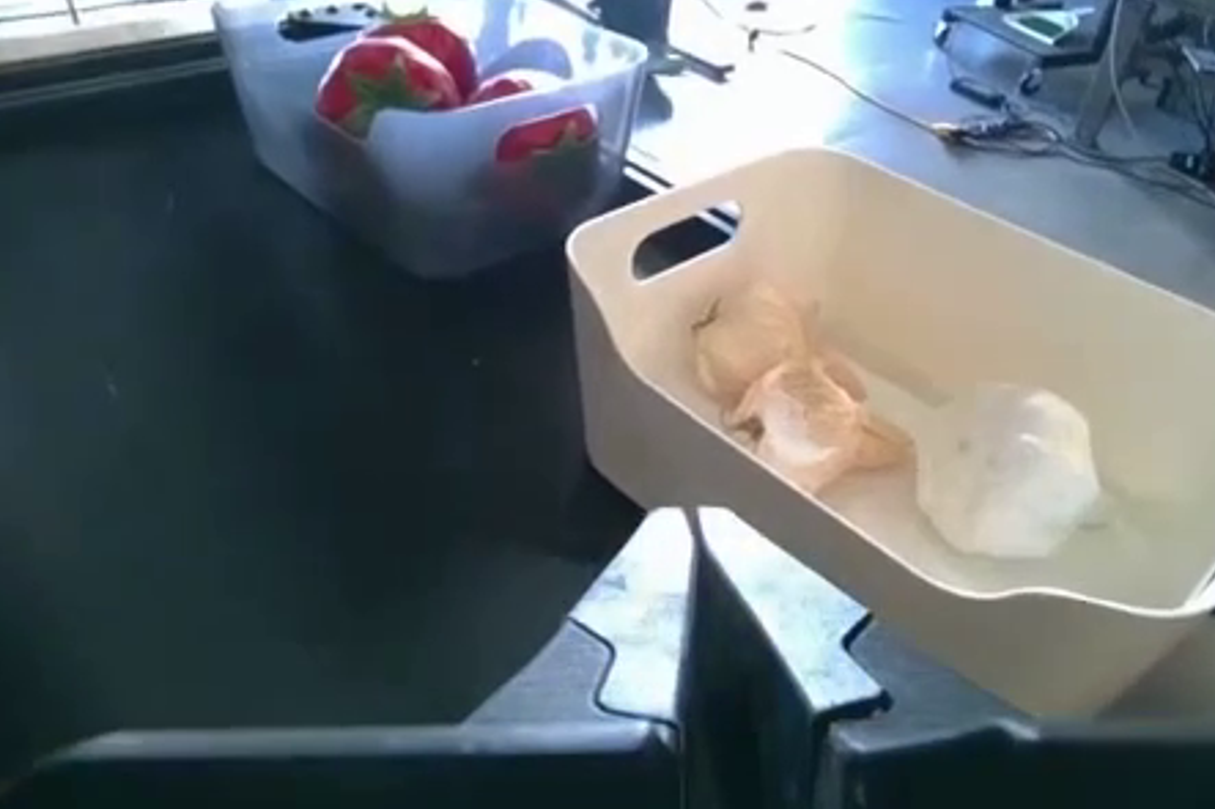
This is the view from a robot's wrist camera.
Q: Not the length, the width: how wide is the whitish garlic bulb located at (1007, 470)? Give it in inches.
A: 2.1 inches wide.
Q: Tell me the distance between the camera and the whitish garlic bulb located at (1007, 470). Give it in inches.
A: It's roughly 10.6 inches from the lens.
